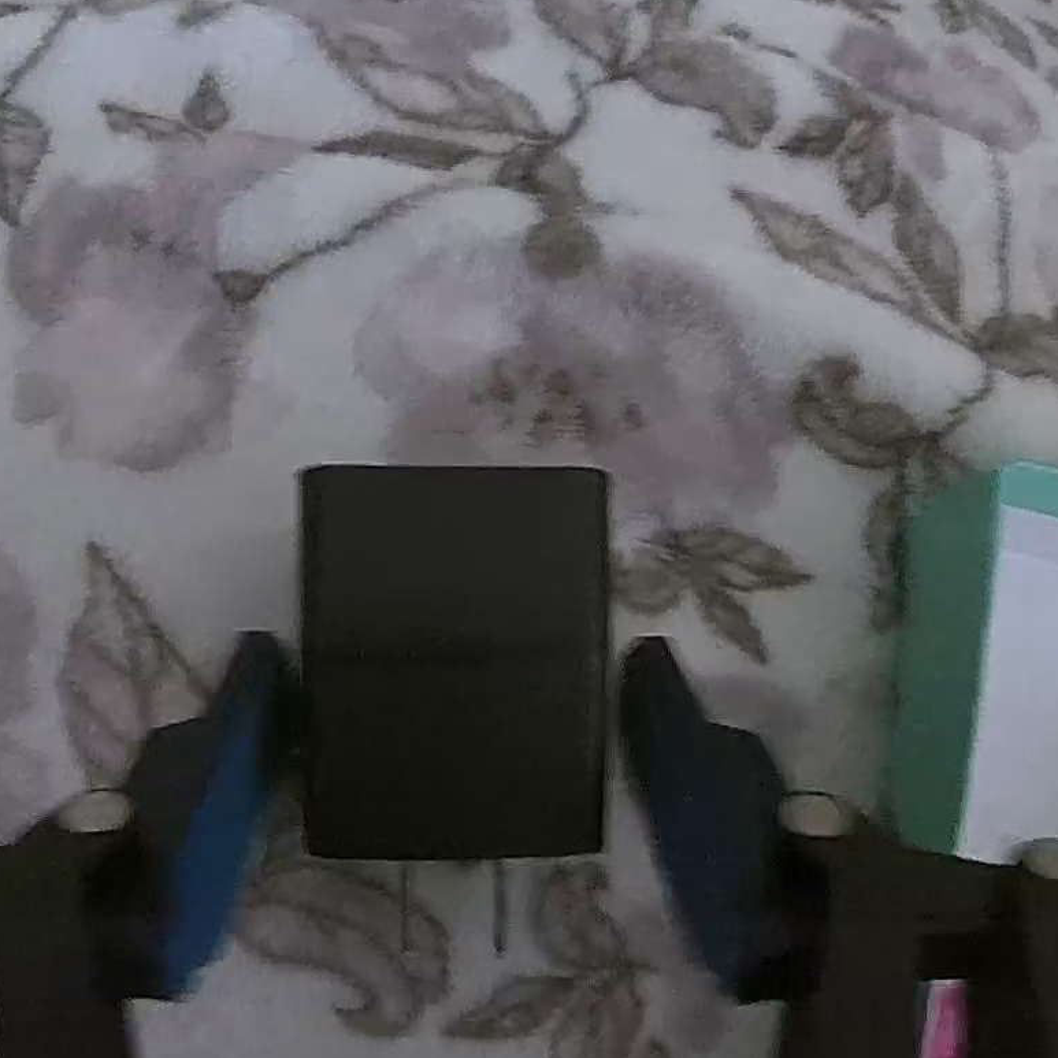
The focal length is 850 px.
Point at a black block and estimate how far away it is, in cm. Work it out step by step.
Location: (455, 654)
Edges: (300, 663), (611, 663)
Apparent size = 611 − 300 = 311 px
Physical size ≈ 3.9 cm
Distance from the camera = focal length × physical size / apparent size = 850 × 3.9 / 311 = 10.7 cm
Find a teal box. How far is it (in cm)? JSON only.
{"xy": [942, 627], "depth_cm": 11.4}
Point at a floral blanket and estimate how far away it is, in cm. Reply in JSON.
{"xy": [294, 179], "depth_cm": 15.8}
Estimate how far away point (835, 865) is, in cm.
6.7
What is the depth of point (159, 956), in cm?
6.4
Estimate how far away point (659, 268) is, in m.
0.15
